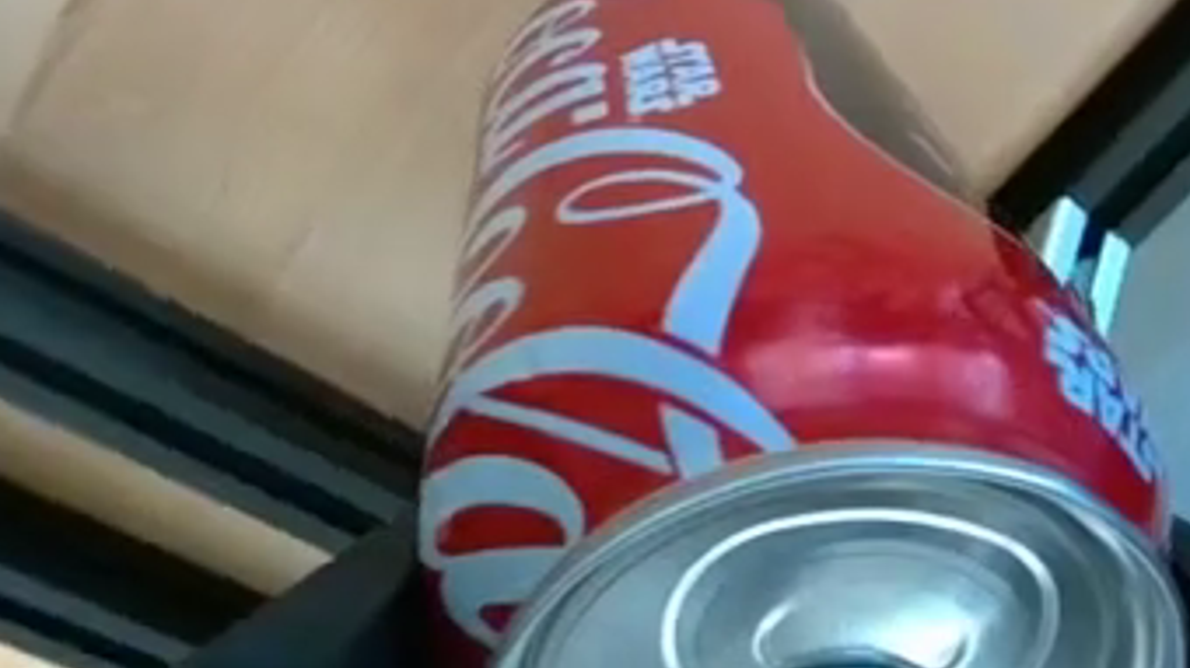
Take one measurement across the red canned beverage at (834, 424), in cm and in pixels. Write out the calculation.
Physical size ~ 5.2 cm
Edges: (424, 507), (1114, 369)
Size in the image = sqrt((1114 - 424)**2 + (507 - 369)**2) = 704 px
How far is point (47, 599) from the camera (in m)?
0.231
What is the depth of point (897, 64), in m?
0.196
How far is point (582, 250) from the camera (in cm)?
8.8
